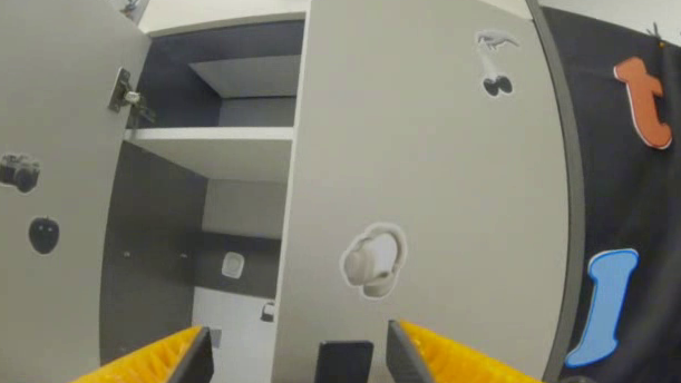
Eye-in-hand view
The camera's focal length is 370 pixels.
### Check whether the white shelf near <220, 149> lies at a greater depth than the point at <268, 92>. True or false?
false

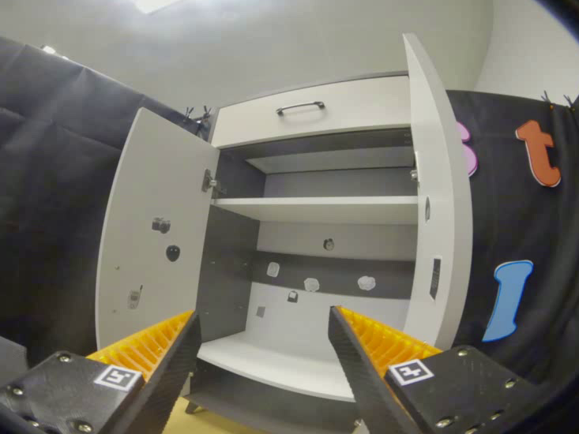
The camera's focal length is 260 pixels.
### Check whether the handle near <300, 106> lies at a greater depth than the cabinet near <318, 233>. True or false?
false

